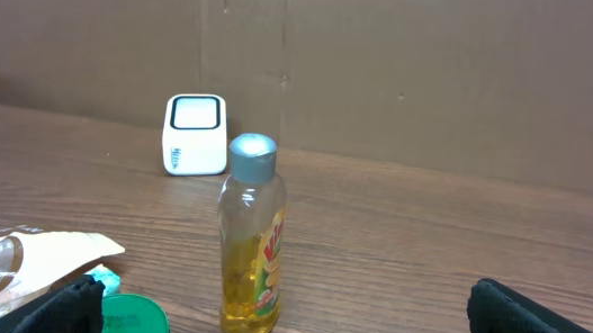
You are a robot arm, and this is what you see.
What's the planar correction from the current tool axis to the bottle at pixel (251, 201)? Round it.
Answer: 3 centimeters to the left, then 5 centimeters down
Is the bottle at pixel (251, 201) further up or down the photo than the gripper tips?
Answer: up
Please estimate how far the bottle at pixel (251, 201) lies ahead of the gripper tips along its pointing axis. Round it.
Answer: 14 centimeters
